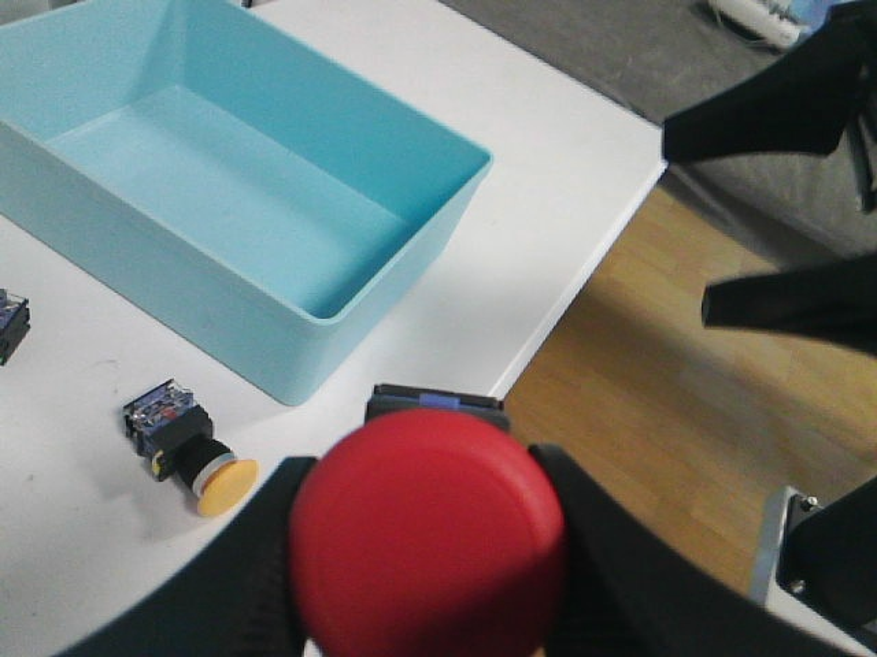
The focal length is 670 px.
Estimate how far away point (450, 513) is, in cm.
8.2
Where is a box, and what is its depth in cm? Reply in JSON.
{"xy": [248, 190], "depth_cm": 54.9}
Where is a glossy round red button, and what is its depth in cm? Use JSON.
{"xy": [428, 544], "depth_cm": 8.2}
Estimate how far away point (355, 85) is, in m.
0.562
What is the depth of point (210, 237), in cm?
50.3
